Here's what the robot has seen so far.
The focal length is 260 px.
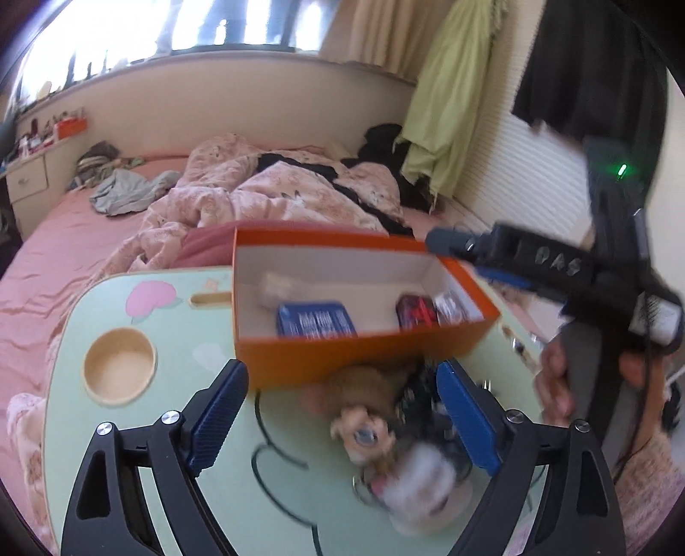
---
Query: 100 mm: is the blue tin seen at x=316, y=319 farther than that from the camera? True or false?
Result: True.
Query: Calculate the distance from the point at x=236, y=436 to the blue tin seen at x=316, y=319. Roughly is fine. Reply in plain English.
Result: About 111 mm, straight-line.
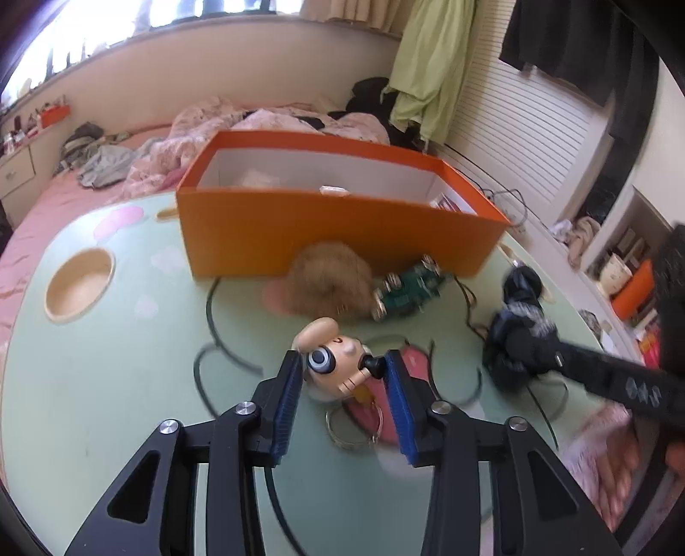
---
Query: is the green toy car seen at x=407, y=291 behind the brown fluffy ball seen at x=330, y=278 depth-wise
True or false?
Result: True.
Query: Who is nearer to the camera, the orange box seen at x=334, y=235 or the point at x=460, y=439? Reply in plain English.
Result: Going with the point at x=460, y=439.
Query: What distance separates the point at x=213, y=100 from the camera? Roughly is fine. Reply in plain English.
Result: It's roughly 677 mm from the lens.
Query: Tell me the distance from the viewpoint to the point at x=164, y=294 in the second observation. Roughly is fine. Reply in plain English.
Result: Roughly 140 mm.
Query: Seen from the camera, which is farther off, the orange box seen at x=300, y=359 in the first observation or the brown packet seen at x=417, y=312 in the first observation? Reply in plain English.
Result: The brown packet is the farther one.
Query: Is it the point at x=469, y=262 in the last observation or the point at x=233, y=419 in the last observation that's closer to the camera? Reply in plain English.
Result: Looks like the point at x=233, y=419 in the last observation.
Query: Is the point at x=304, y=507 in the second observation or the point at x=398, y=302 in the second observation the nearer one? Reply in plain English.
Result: Closer: the point at x=304, y=507 in the second observation
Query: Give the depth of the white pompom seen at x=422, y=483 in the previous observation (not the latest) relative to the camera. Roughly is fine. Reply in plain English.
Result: Its depth is about 119 mm.
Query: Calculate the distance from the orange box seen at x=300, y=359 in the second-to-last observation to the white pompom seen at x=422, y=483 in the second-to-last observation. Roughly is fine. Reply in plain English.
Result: They're about 105 mm apart.
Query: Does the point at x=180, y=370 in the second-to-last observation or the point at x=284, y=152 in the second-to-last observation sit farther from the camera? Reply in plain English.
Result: The point at x=284, y=152 in the second-to-last observation.
